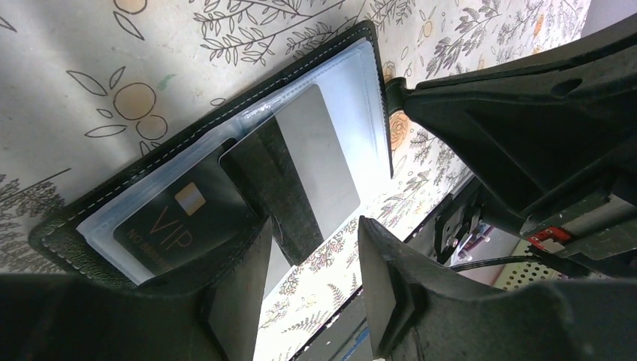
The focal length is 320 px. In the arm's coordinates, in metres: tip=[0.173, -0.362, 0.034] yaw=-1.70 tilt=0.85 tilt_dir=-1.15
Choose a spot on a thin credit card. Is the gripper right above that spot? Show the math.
Thin credit card: pixel (197, 213)
Spot straight below the gripper: (292, 211)
Gap right in the image: about -0.046 m
Gap up in the image: about 0.017 m
Image right, in the arm's axes = (cos(yaw), sin(yaw)) = (cos(-1.70), sin(-1.70)) = (-0.129, -0.992)
Image up, in the arm's axes = (-sin(yaw), cos(yaw)) = (0.992, -0.129)
Move = gap right * image right + gap up * image up = -0.046 * (-0.129, -0.992) + 0.017 * (0.992, -0.129) = (0.023, 0.043) m
Target = tip + move = (0.173, -0.362) + (0.023, 0.043) = (0.196, -0.319) m
Length of the move = sqrt(0.023^2 + 0.043^2) = 0.049 m
Lined up (within 0.02 m)? 0.049 >= 0.02, so no
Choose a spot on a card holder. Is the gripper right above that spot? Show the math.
Card holder: pixel (56, 240)
Spot straight below the gripper: (292, 211)
Gap right in the image: about -0.088 m
Gap up in the image: about 0.024 m, after correcting for the viewing angle (in raw pixels, the point is below the landing spot)
Image right, in the arm's axes = (cos(yaw), sin(yaw)) = (cos(-1.70), sin(-1.70)) = (-0.129, -0.992)
Image up, in the arm's axes = (-sin(yaw), cos(yaw)) = (0.992, -0.129)
Move = gap right * image right + gap up * image up = -0.088 * (-0.129, -0.992) + 0.024 * (0.992, -0.129) = (0.035, 0.084) m
Target = tip + move = (0.173, -0.362) + (0.035, 0.084) = (0.208, -0.278) m
Length of the move = sqrt(0.035^2 + 0.084^2) = 0.091 m
Lined up (within 0.02 m)? 0.091 >= 0.02, so no
